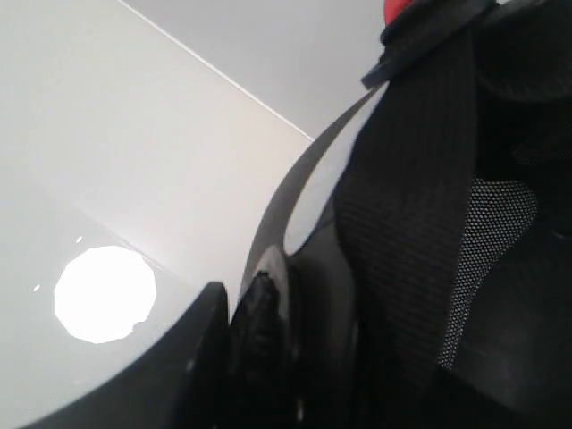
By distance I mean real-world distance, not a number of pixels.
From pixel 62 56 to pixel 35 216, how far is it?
0.197 m

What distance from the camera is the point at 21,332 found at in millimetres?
517

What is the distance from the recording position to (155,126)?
568 mm

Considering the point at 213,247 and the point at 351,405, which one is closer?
the point at 351,405

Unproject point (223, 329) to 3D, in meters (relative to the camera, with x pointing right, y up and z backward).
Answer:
(-0.014, -0.030, -0.101)

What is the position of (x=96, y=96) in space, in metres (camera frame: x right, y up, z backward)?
(-0.234, 0.124, -0.551)

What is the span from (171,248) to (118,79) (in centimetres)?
22.3

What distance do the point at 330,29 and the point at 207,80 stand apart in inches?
7.30

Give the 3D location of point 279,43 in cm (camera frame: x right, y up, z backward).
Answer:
(-0.6, 18.5, -53.4)

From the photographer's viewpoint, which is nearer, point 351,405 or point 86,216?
point 351,405

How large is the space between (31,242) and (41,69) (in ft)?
0.686

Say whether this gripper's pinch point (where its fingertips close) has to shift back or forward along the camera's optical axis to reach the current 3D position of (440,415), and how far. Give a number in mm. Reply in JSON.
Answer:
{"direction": "back", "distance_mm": 58}

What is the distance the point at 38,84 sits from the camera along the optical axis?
538 mm

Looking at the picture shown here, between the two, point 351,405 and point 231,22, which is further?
point 231,22

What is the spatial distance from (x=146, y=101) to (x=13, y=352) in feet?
1.102

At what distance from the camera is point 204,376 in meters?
0.083

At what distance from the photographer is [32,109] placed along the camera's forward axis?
1.753 feet

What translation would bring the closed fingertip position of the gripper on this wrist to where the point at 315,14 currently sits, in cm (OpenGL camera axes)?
(3.5, 23.0, -36.2)

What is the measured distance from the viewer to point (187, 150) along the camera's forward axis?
58.0cm

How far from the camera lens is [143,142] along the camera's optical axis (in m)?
0.564

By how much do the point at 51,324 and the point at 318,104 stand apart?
42.8cm

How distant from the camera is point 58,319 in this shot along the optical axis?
1.734 feet

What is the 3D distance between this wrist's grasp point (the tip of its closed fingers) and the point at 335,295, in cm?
4.5

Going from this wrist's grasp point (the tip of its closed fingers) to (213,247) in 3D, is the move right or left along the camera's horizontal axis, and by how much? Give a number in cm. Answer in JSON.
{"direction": "left", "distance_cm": 9.4}

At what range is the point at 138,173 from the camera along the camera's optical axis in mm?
561
